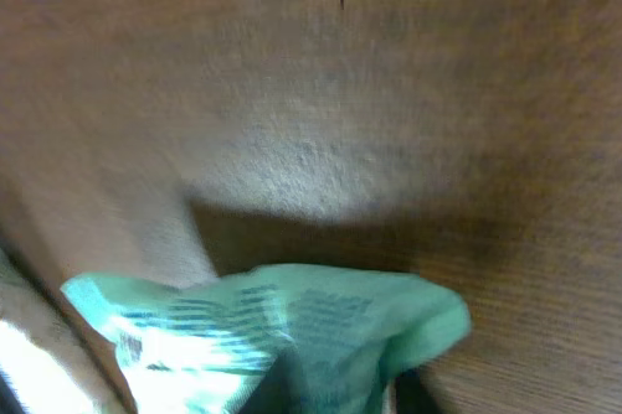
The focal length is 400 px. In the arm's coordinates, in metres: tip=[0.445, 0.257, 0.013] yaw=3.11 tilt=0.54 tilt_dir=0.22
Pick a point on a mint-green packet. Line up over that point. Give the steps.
Mint-green packet: at (360, 324)
Where the gripper would land: (373, 316)
Error right in the image ~ 0.007 m, after correcting for the viewing angle (in raw pixels, the point is left of the landing spot)
Error up in the image ~ 0.020 m
Image right, in the arm's axes = (cos(yaw), sin(yaw)) = (cos(3.11), sin(3.11)) = (-1.000, 0.032)
Image up, in the arm's axes = (-sin(yaw), cos(yaw)) = (-0.032, -1.000)
Move = error right * image right + error up * image up = 0.007 * (-1.000, 0.032) + 0.020 * (-0.032, -1.000) = (-0.008, -0.020) m
Goal = tip + move = (0.445, 0.257) + (-0.008, -0.020) = (0.437, 0.237) m
Distance to move = sqrt((-0.008)**2 + (-0.020)**2) = 0.022 m
Lined up already (within 0.02 m)? 0.022 >= 0.02, so no
